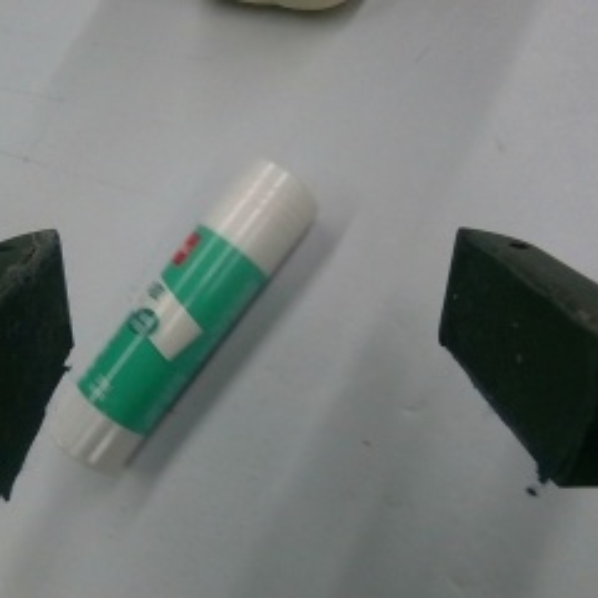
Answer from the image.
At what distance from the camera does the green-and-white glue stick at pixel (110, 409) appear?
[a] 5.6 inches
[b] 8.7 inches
a
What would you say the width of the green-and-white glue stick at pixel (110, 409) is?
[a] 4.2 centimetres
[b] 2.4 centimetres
b
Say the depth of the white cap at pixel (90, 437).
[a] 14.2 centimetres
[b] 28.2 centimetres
a
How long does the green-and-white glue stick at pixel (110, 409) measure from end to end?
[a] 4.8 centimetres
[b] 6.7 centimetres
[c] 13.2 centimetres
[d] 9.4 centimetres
d
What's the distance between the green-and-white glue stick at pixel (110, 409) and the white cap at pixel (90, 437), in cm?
0.9 centimetres
